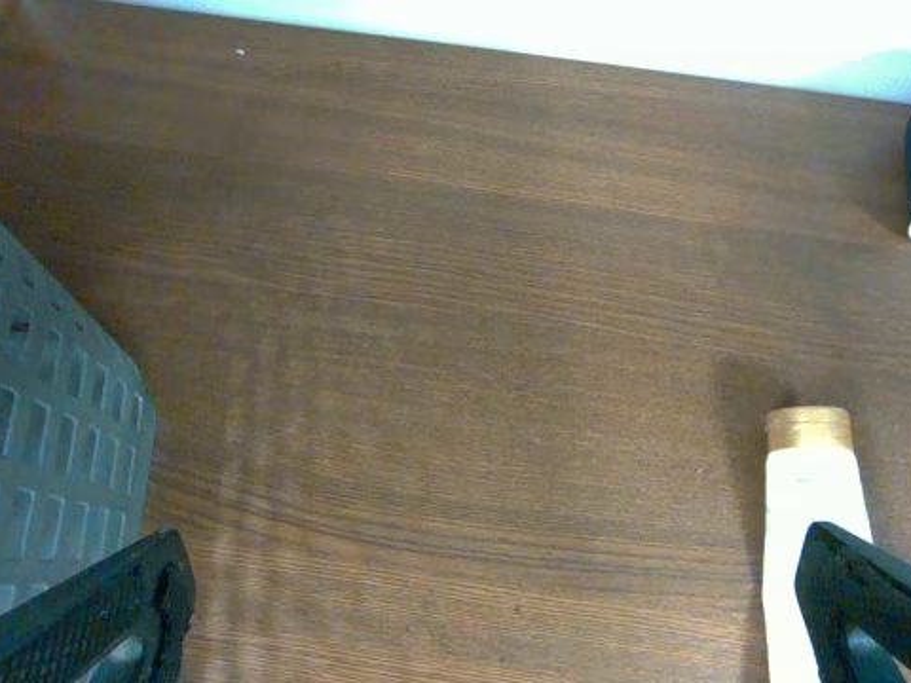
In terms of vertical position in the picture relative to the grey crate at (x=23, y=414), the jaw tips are further down.
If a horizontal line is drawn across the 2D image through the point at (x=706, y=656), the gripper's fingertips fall above it.
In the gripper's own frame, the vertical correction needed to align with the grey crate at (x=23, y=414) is 7.2 centimeters down.
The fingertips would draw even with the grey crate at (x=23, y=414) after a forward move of 15.2 centimeters.
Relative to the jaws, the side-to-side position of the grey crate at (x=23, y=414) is 20.6 centimeters to the left.
